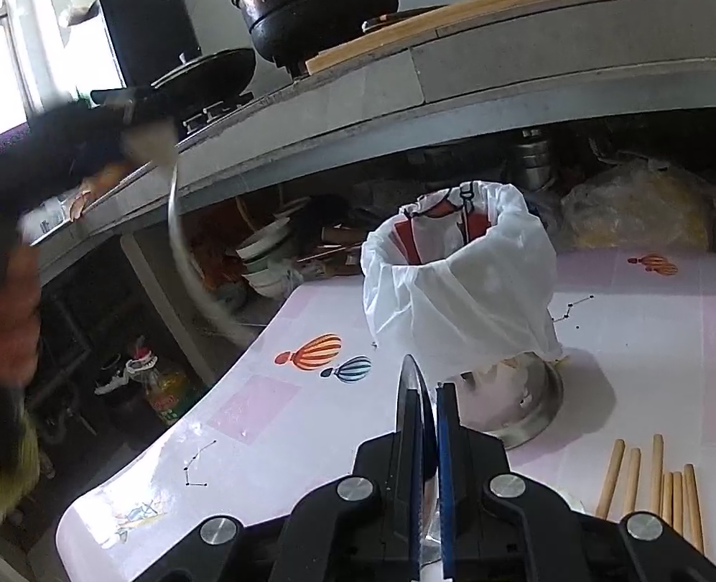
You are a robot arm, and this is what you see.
Q: Does the spot at pixel <313, 556> or the white plastic bag @ <467, 279> sit farther from the camera?
A: white plastic bag @ <467, 279>
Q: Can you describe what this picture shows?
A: A black gripper points toward a white bag draped open above a shiny metal base, with thin sticks nearby, a blurry hand and dark object at the left, and pots on a counter behind.
Q: What's the camera depth reading for the spot at pixel <73, 333> in inches?
A: 52.7
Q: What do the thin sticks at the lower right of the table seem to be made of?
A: Wood
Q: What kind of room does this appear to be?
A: A kitchen
Q: Determine whether the spot @ <523, 402> is positioned farther from the camera than the spot at pixel <690, 251>. True or false?
A: false
Q: Tell me the distance from the camera to the spot at pixel <280, 384>. In inches, please.
A: 20.3
